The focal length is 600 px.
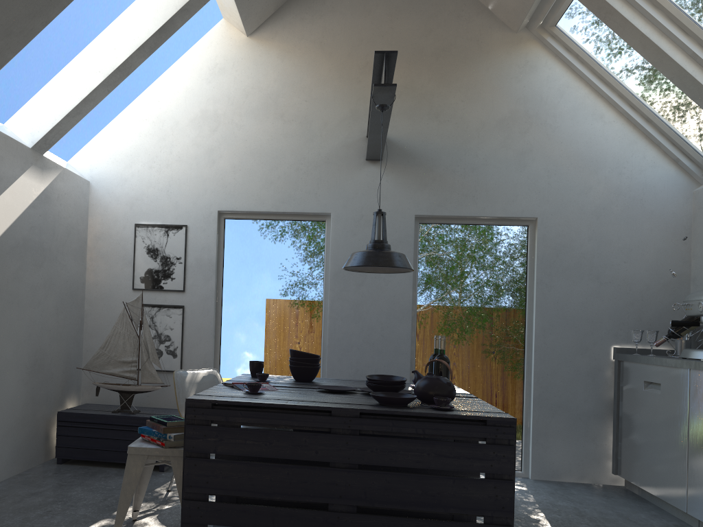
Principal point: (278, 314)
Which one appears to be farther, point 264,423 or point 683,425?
point 683,425

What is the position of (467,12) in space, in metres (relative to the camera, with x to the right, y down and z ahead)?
(1.61, -2.51, 4.99)

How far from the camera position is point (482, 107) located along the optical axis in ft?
16.3

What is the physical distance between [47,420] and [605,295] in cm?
456

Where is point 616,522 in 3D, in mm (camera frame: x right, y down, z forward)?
(2141, 1319, 3811)

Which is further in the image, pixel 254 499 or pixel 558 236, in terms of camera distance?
pixel 558 236

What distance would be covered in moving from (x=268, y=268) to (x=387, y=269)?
5.29 feet

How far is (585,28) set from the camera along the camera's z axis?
14.9 feet

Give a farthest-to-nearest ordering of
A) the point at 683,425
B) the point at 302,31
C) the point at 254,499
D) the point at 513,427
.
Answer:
1. the point at 302,31
2. the point at 683,425
3. the point at 254,499
4. the point at 513,427

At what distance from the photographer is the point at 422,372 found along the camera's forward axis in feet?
16.5

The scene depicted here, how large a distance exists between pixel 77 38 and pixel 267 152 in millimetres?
9087

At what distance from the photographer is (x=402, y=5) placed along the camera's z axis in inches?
199

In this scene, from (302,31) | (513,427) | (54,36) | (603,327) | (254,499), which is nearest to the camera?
(513,427)

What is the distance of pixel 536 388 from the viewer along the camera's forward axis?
4863 millimetres

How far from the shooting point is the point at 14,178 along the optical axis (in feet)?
13.6

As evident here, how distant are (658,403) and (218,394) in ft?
10.2

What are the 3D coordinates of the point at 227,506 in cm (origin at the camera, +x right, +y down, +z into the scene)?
(-24, 89, 279)

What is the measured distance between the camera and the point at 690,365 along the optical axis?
3.71m

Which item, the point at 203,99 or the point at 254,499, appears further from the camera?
the point at 203,99

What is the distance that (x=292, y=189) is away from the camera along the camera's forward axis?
513 cm

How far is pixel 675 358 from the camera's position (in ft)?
13.4

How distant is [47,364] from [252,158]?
242 cm

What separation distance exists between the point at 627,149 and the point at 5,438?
5.24m
